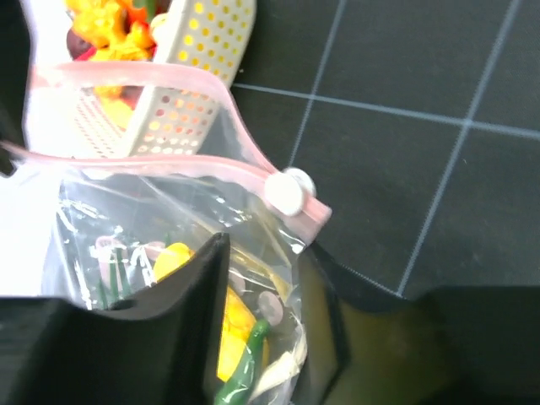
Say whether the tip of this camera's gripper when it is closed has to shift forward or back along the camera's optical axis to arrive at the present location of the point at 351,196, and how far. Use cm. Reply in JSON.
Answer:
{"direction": "forward", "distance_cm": 6.9}

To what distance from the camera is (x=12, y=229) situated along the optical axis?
59.8cm

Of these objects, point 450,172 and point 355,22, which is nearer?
point 450,172

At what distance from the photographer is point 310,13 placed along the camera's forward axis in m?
0.25

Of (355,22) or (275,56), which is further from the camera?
(275,56)

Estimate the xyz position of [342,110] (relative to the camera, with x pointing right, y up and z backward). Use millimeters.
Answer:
(49, 64, -228)

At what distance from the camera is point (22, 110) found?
0.395ft

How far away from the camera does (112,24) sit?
0.36 meters

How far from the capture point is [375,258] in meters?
0.20

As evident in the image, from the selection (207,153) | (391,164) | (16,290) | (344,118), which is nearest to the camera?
(391,164)

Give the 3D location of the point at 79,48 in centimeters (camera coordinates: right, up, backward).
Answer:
(-25.1, 20.5, -43.1)

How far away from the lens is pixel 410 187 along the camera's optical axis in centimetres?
19.3

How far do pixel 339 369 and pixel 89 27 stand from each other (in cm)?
43.3

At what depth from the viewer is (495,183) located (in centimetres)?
16.6

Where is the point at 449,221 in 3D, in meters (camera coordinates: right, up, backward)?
(0.097, -0.009, -0.178)

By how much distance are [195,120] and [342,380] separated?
0.838 ft

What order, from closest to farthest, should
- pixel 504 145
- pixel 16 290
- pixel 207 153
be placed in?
1. pixel 504 145
2. pixel 207 153
3. pixel 16 290

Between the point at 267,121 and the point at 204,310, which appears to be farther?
the point at 267,121

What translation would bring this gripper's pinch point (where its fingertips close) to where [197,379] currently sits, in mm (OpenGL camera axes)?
(-14, -24, 70)

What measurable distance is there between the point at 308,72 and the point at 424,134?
0.10 m

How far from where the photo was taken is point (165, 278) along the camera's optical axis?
0.325 ft

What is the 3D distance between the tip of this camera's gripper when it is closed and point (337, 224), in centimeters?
8.8

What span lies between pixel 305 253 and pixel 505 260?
10.9cm

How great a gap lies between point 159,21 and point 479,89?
0.939 ft

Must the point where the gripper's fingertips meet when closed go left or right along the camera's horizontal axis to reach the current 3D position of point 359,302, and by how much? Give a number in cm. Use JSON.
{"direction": "right", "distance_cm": 2.3}

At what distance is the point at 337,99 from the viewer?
0.23 meters

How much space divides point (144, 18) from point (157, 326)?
368mm
